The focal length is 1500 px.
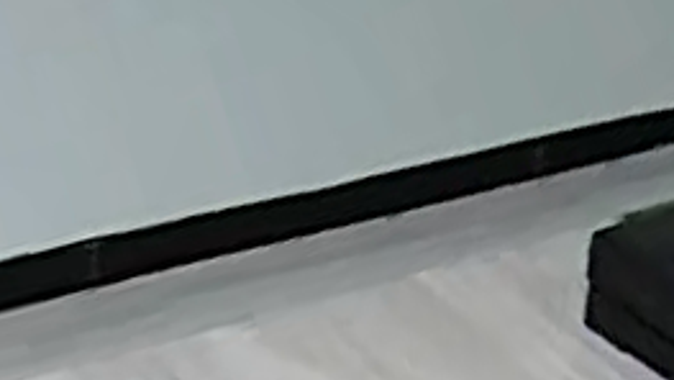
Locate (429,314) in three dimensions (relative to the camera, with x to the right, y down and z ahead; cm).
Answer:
(4.5, 6.1, 73.5)

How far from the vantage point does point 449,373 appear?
693 millimetres

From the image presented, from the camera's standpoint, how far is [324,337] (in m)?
0.723

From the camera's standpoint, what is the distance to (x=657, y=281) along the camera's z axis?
2.465 feet

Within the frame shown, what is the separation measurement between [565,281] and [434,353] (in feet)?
0.379

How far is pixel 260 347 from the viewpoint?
0.722 m

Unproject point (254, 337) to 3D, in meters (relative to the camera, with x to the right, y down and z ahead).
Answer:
(-0.039, 0.071, 0.723)

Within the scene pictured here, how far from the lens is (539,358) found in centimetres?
70.5

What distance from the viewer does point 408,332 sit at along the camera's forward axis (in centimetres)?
72.0

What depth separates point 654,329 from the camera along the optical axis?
742 millimetres

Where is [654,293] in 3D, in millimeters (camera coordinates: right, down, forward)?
(161, 53, 749)

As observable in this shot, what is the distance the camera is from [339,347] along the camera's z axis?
71.9cm

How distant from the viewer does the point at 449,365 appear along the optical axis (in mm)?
698
